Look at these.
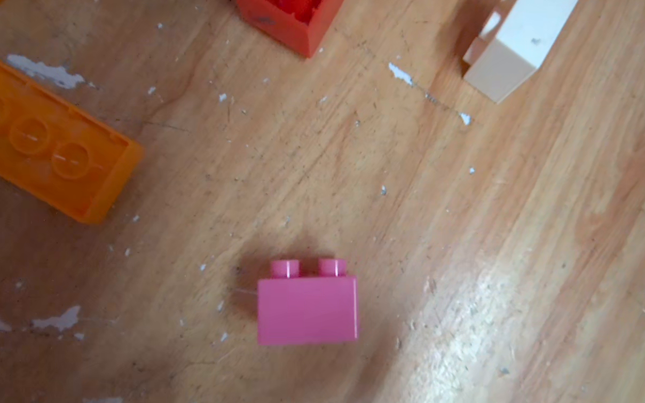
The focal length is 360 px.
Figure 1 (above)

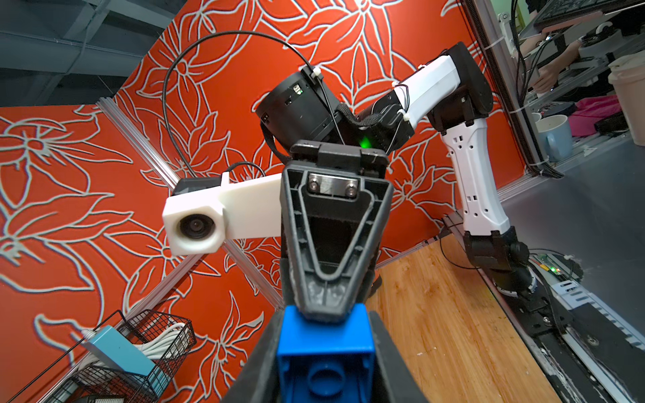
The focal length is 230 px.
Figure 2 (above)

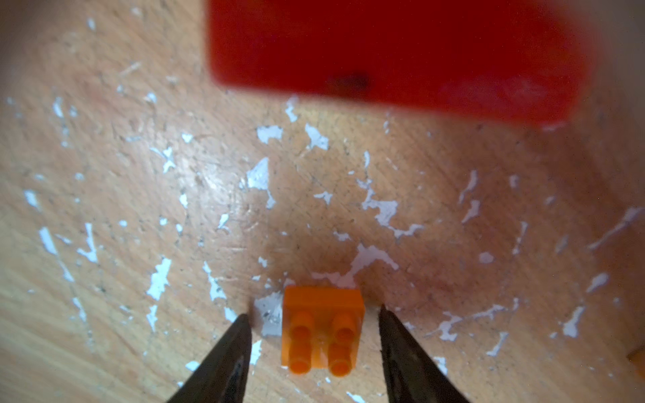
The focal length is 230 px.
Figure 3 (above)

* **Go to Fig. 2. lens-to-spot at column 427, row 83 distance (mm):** 314
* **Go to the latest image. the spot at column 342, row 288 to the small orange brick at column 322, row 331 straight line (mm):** 17
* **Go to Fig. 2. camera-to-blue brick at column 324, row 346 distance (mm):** 65
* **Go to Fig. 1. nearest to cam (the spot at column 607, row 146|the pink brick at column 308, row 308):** pink brick at column 308, row 308
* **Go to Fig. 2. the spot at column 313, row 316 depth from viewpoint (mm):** 70
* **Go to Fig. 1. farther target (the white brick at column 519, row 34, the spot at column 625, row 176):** spot at column 625, row 176
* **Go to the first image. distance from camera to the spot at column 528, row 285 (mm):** 146
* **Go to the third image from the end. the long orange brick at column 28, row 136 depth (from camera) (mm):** 140
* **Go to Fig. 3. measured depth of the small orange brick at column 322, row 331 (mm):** 89
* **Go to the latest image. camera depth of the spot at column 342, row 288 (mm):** 95
